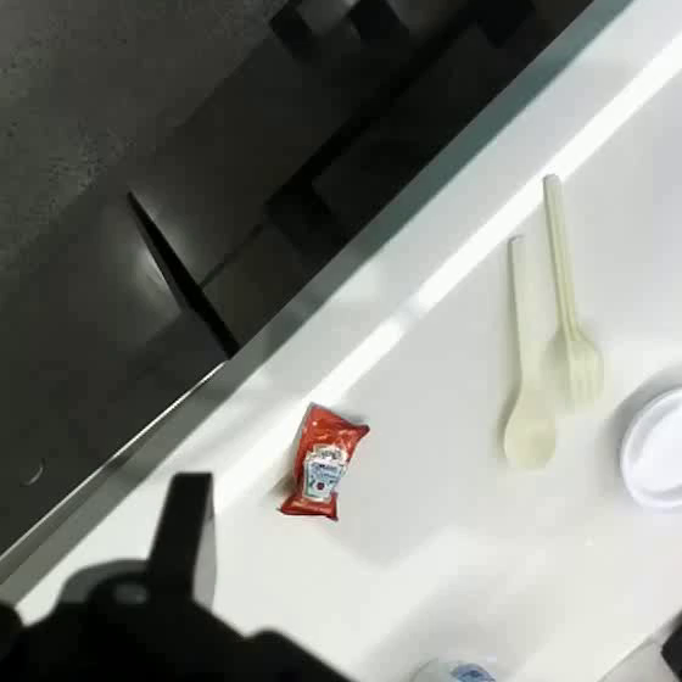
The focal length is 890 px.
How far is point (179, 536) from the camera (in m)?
0.134
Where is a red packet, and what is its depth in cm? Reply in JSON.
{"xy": [325, 463], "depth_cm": 51.8}
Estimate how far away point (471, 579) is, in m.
0.589
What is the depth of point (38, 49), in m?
1.181
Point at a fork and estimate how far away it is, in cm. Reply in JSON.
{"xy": [579, 353], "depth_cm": 53.8}
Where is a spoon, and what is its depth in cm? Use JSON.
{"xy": [530, 407], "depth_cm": 54.7}
